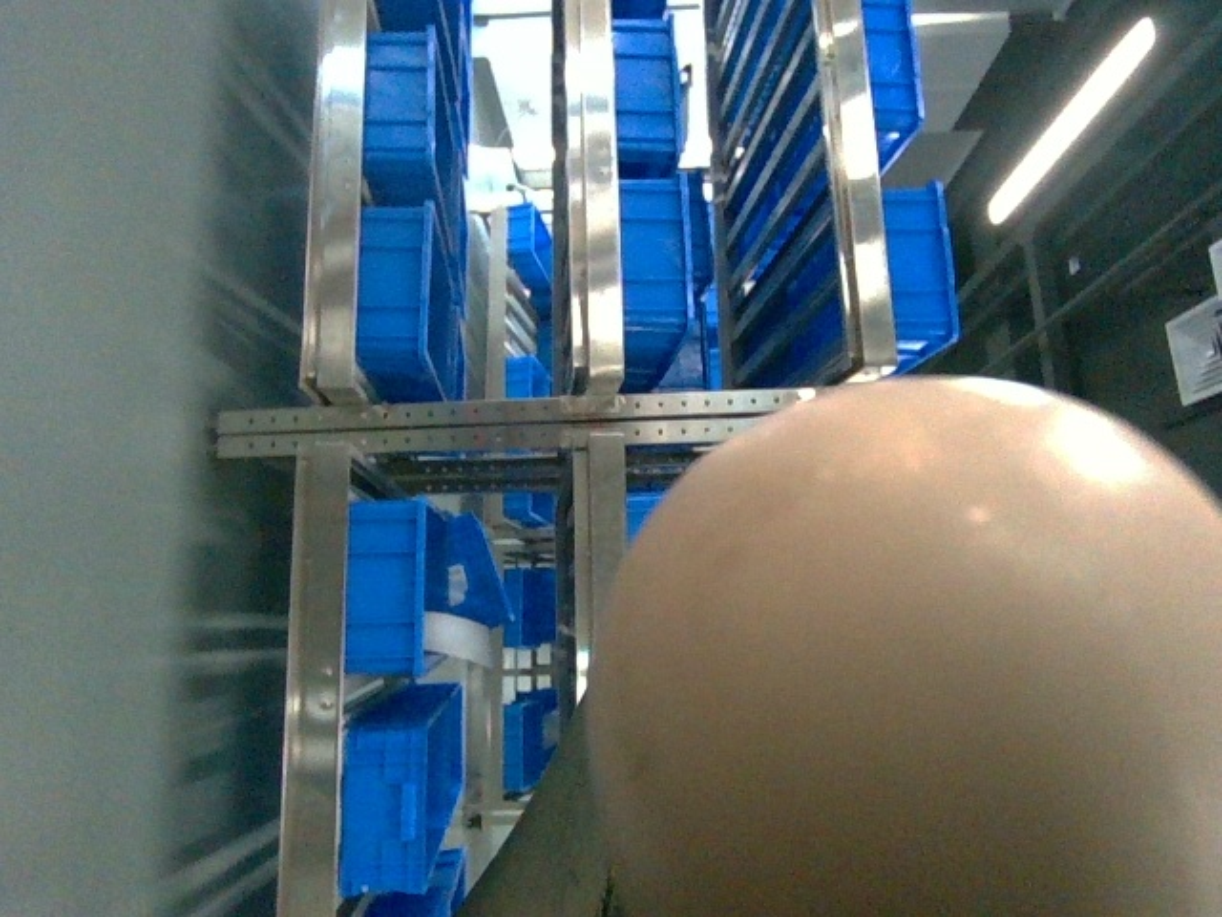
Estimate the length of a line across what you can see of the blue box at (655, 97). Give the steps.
Actual span ≈ 15.1 cm
Endpoints: (615, 100), (681, 96)
Span in the image = √((681 - 615)² + (100 - 96)²) = 66 px
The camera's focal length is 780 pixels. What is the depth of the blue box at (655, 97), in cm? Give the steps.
Depth = focal length · actual span / span in the image = 780 · 15.1 / 66 = 178.5 cm
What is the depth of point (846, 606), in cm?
6.6
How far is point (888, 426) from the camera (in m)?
0.075
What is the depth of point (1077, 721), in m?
0.060
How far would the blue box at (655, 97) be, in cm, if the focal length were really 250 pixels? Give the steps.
Depth = focal length · actual span / span in the image = 250 · 15.1 / 66 = 57.2 cm
